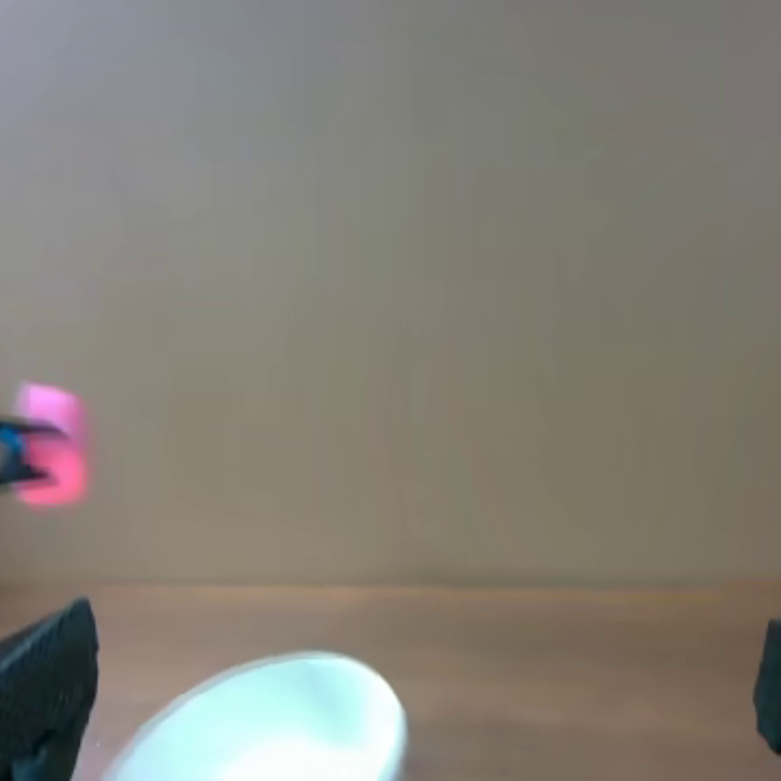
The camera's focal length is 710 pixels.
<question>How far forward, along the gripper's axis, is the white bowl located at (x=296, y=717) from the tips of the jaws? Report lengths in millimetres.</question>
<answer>258 millimetres.</answer>
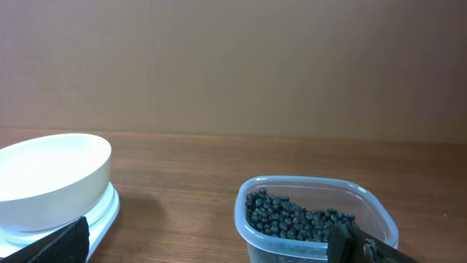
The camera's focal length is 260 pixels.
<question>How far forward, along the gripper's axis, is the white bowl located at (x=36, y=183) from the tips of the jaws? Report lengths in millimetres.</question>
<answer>236 millimetres.</answer>
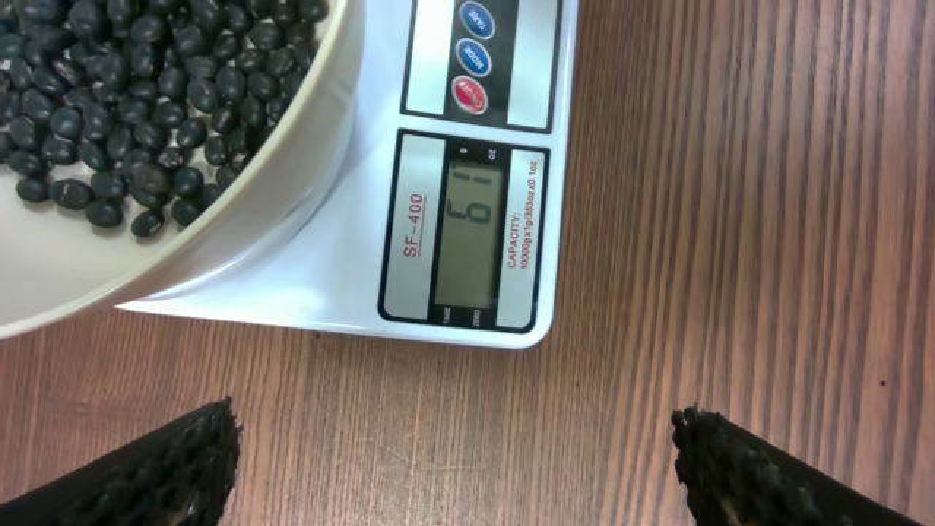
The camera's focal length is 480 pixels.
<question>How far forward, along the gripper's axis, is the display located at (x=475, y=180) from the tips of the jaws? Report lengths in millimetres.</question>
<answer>94 millimetres.</answer>
